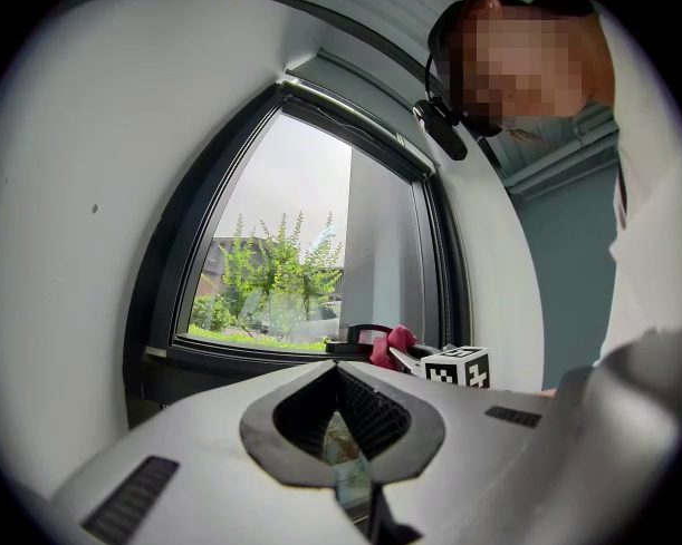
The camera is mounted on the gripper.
Is the distance from the camera to the spot at (395, 147) greater than the distance to the spot at (317, 276)? Answer yes or no. -> Yes
What distance is there between the spot at (409, 201) and the spot at (317, 329)? -> 68.8 cm
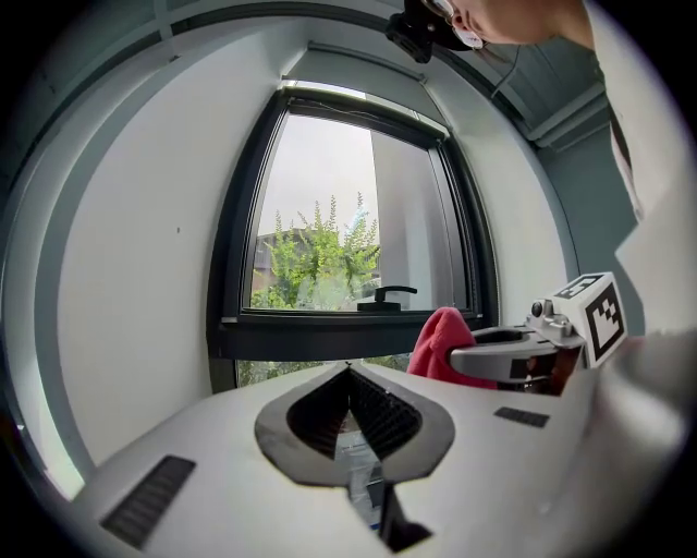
Is the distance from the camera to the spot at (383, 227) greater than the distance to the spot at (286, 227)? Answer yes or no. -> Yes
What distance is there between the spot at (394, 185) and the spot at (383, 227)? -> 20.2 cm
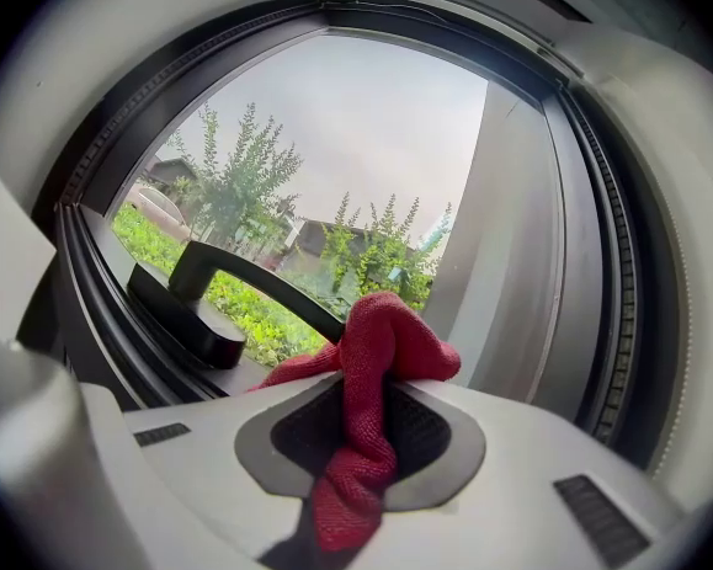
Is the distance from the camera to the spot at (318, 433) greater than the distance to the spot at (320, 314)? Answer yes or no. -> No
What distance is there between the spot at (511, 424) and the spot at (320, 314)? -> 9.3 cm
